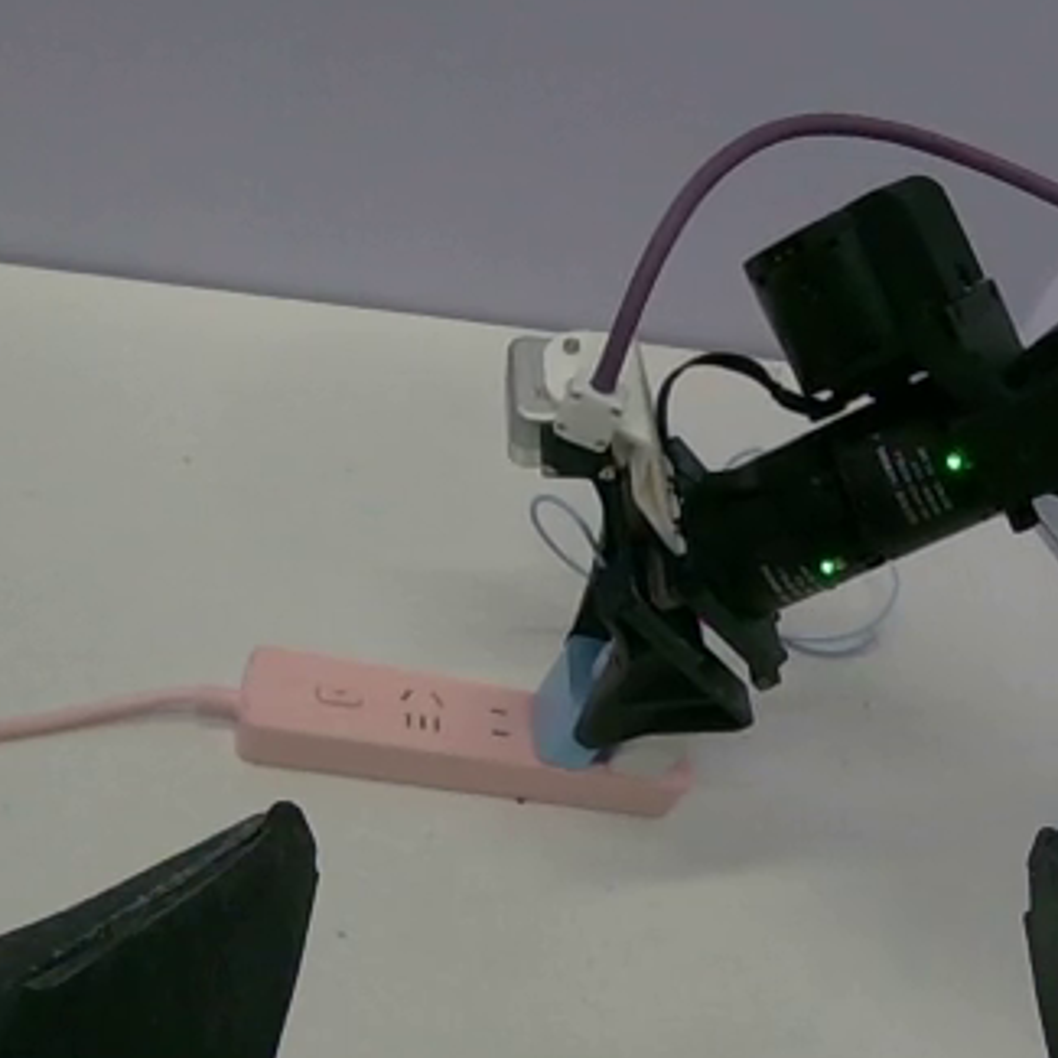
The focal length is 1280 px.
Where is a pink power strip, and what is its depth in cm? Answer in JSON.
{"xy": [314, 714], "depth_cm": 52.9}
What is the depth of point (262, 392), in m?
0.69
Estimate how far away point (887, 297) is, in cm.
42.6
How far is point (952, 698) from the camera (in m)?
0.78
